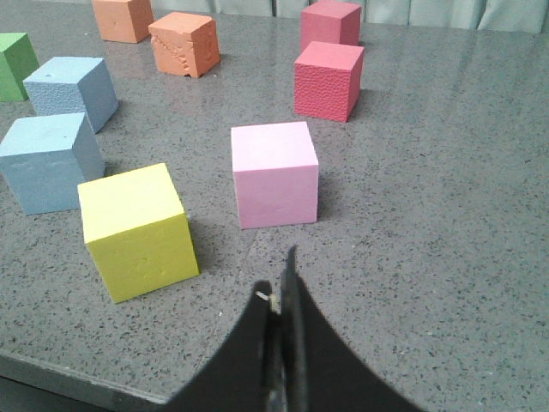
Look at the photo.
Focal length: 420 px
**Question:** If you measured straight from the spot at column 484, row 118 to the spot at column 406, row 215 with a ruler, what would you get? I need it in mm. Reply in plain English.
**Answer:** Somewhere around 189 millimetres.

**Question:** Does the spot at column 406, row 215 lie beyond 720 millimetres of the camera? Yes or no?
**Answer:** No

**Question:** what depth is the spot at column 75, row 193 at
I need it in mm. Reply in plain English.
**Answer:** About 355 millimetres from the camera.

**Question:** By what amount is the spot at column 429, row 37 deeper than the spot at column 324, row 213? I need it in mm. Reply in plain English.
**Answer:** 284 millimetres behind.

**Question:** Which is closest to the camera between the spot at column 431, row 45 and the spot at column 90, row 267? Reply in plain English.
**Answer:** That's the spot at column 90, row 267.

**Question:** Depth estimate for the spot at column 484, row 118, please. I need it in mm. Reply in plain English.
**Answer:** Roughly 457 millimetres.

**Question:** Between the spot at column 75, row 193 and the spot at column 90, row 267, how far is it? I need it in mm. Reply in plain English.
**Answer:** approx 74 millimetres

